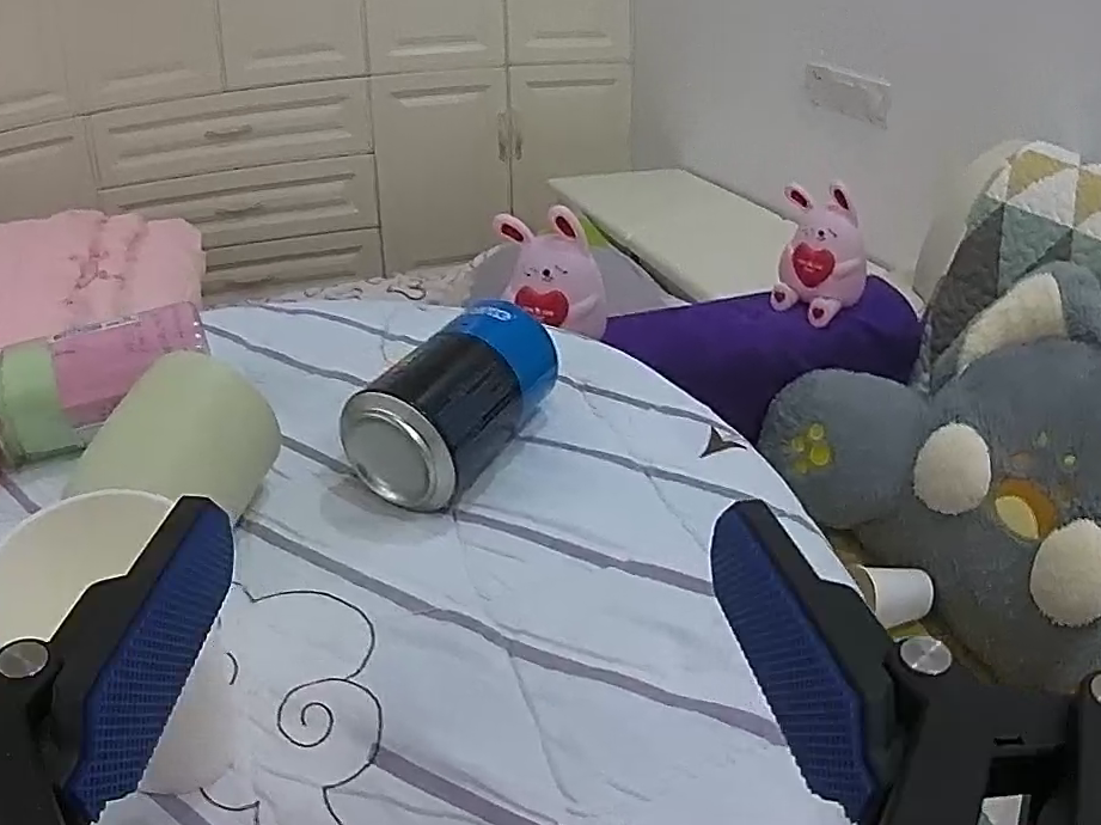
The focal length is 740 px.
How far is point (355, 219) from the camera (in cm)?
204.8
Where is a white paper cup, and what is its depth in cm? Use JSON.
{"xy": [79, 542], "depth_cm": 20.2}
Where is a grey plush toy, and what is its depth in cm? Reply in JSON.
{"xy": [1063, 488], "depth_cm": 48.0}
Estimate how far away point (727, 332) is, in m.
0.789
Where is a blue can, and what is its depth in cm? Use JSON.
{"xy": [432, 423], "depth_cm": 31.0}
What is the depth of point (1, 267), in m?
1.153
